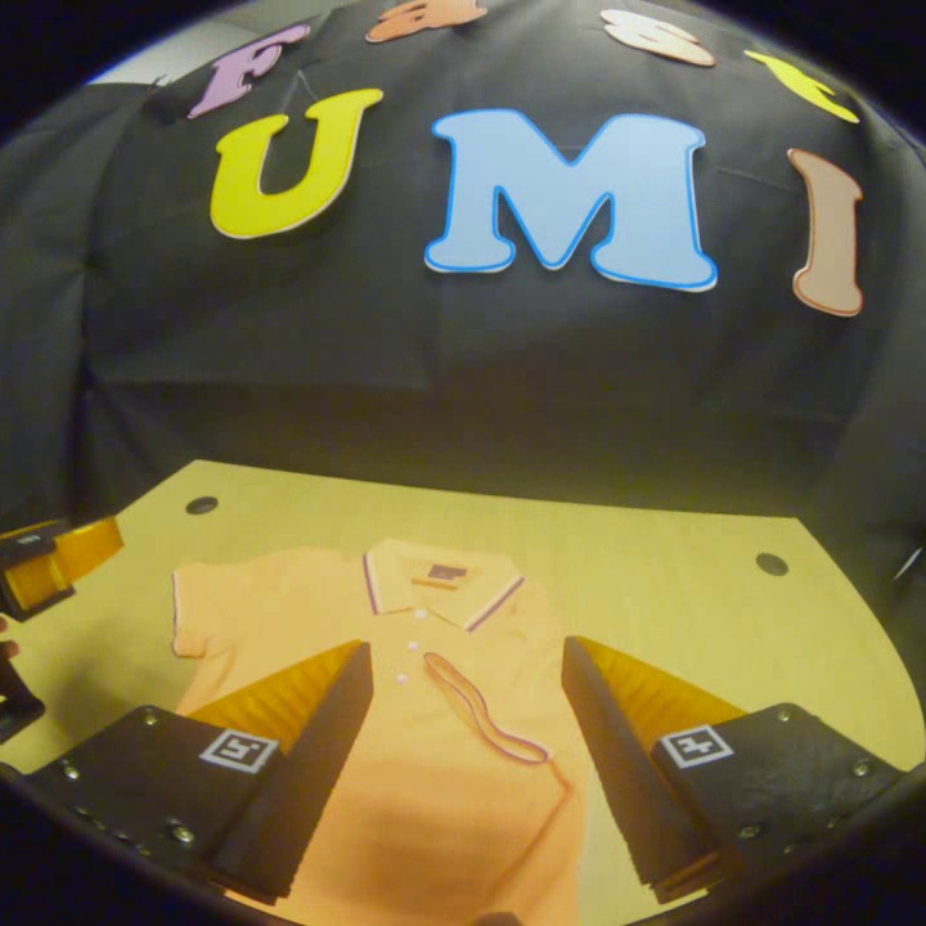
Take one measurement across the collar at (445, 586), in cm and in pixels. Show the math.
Physical size ≈ 15.7 cm
Opposite edges: (365, 575), (509, 596)
Apparent size = √((509 − 365)² + (596 − 575)²) = 146 px
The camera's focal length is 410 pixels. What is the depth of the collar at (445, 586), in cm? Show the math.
Distance from the camera = focal length × physical size ÷ apparent size = 410 × 15.7 ÷ 146 = 44.1 cm
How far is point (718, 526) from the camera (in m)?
0.54
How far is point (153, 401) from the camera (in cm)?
59.5
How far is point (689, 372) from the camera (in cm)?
45.6
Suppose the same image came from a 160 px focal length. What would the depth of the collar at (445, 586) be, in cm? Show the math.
Distance from the camera = focal length × physical size ÷ apparent size = 160 × 15.7 ÷ 146 = 17.2 cm
